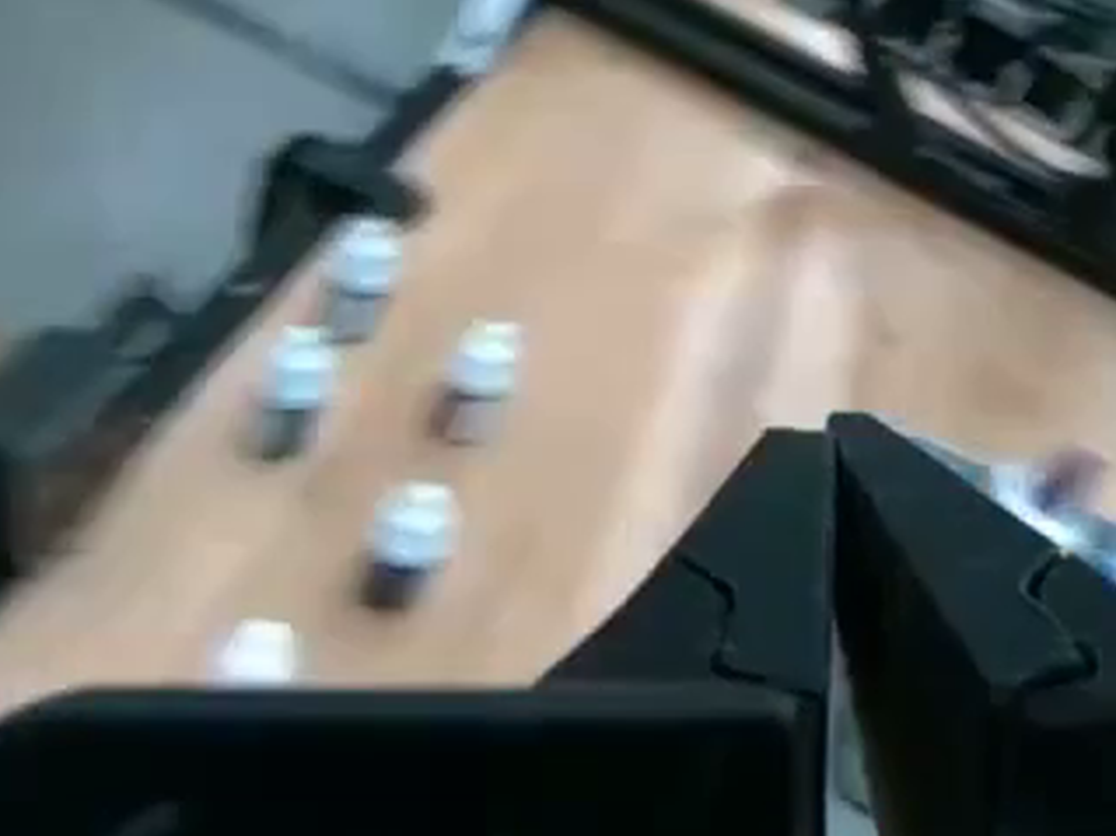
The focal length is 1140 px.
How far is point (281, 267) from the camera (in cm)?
41.2
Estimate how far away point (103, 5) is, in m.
1.660
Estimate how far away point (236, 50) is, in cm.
171.1
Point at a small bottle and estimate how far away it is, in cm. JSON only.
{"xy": [488, 358], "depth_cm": 37.1}
